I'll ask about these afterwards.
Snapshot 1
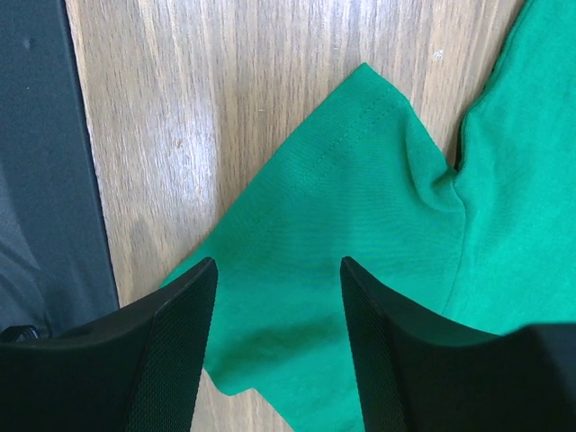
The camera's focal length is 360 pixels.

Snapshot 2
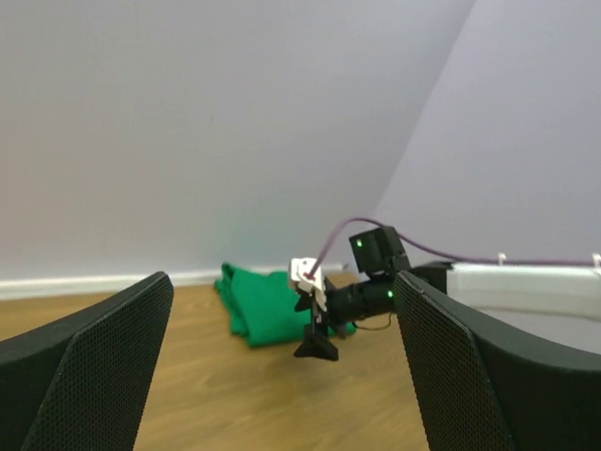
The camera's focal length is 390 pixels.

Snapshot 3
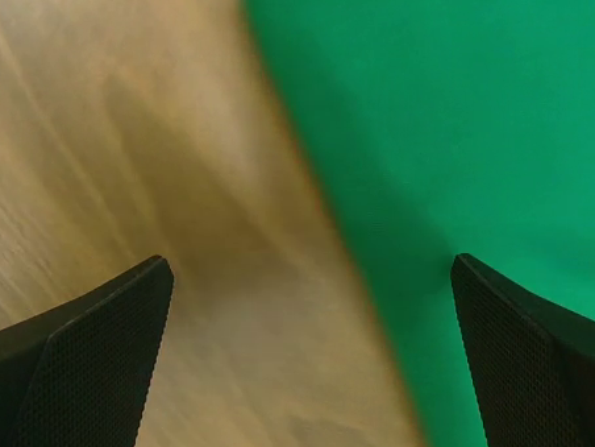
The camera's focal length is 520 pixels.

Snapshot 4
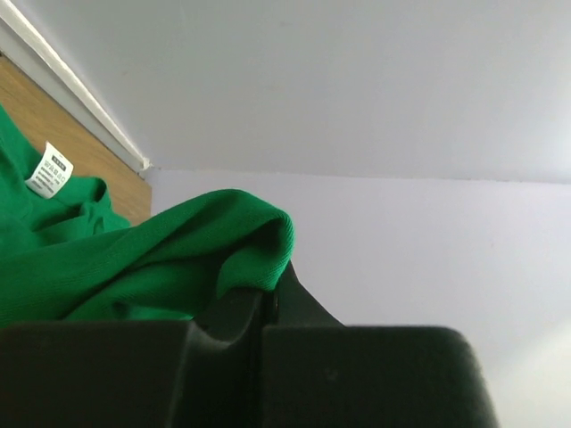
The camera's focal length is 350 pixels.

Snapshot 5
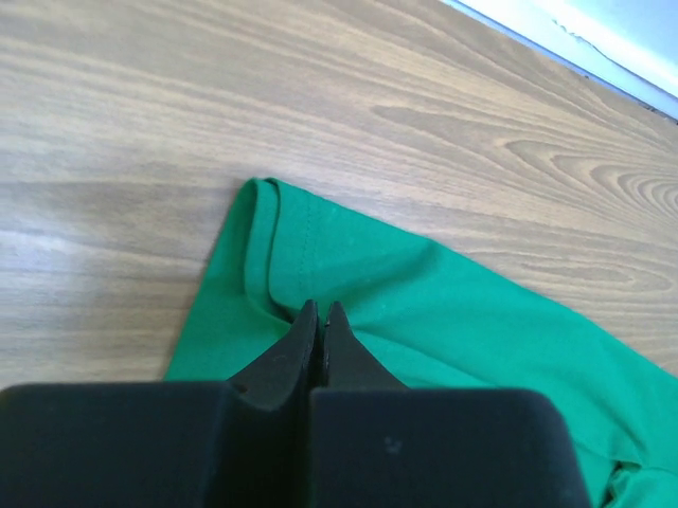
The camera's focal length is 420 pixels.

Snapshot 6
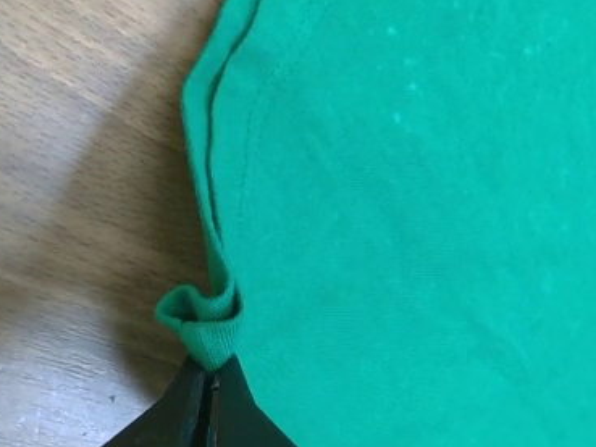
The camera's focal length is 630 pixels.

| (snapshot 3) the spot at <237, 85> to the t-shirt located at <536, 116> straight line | 10.7 cm |
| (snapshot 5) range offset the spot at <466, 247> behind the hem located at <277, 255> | 6.1 cm |
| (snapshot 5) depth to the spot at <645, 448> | 33.5 cm |
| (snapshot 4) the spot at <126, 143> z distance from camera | 45.3 cm |
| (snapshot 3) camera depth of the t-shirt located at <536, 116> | 18.1 cm |
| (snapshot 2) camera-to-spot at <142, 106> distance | 60.1 cm |
